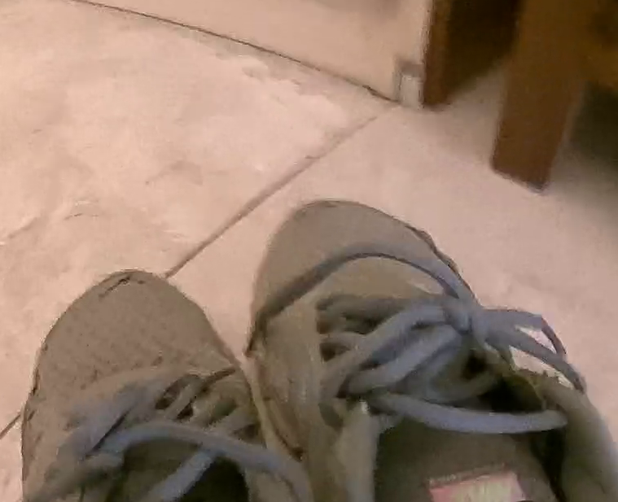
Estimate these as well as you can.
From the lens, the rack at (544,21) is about 271 millimetres away.
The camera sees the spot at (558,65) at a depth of 282 millimetres.
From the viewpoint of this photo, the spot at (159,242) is 337 millimetres away.
